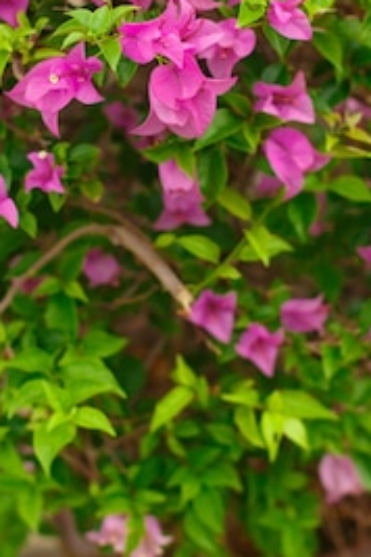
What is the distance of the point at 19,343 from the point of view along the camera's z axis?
1.90 m

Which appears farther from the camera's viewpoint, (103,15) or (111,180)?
(111,180)

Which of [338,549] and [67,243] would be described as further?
[338,549]

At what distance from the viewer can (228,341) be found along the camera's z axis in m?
1.87

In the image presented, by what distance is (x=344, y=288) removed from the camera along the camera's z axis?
91.0 inches

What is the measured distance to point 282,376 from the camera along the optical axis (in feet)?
6.65

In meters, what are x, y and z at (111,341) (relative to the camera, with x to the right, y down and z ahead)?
(-0.09, 0.08, 1.86)

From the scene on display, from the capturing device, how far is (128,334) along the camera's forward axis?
89.7 inches

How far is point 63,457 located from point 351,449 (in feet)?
1.27

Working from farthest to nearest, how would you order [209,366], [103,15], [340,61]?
[209,366] → [340,61] → [103,15]

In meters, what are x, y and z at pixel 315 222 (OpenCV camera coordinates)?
(0.17, -0.07, 2.01)

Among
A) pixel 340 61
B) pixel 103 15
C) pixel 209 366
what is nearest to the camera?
pixel 103 15

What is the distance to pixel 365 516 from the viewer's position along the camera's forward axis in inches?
94.7

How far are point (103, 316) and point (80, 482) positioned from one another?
0.85 ft

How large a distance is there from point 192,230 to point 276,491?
0.41m

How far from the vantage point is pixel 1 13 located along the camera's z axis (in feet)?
5.48

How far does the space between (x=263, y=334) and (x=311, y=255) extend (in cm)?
20

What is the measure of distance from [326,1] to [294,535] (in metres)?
0.80

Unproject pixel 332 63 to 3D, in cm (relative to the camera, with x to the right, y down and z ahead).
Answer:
(18, -26, 181)

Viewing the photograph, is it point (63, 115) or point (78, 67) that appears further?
point (63, 115)

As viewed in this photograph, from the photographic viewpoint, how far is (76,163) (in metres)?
1.76

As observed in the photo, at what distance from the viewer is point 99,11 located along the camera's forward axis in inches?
59.3

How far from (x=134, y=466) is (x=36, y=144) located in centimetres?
45
